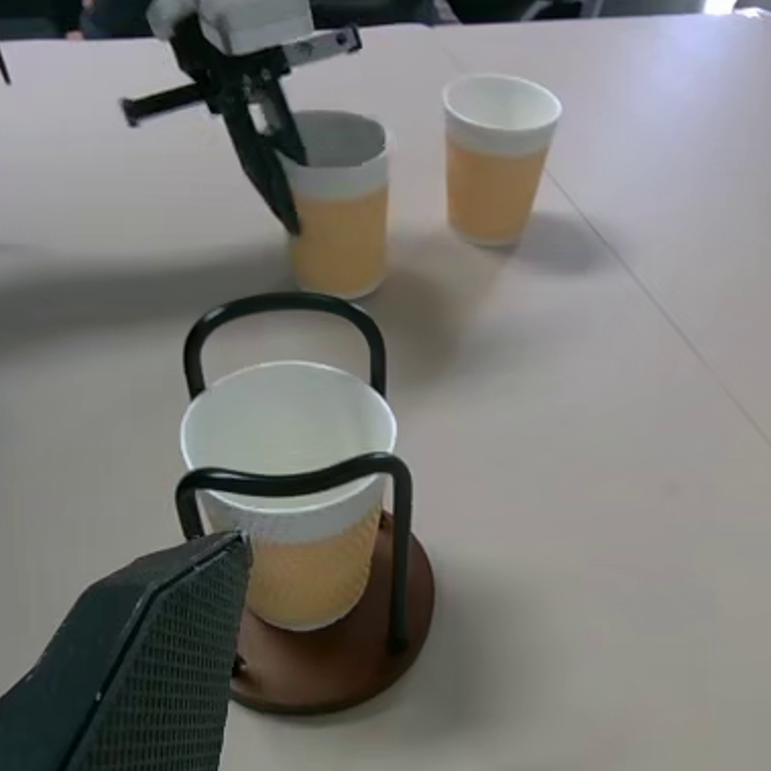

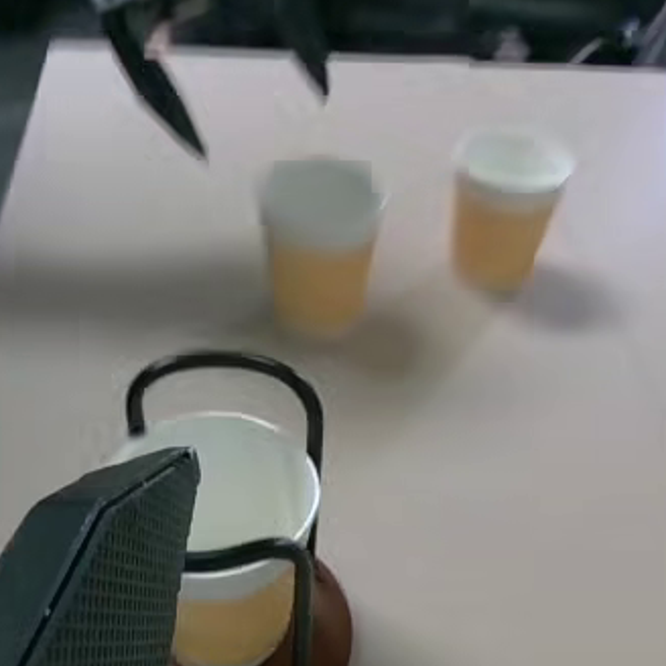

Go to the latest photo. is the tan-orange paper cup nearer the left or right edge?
right
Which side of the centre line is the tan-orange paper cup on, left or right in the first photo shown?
right
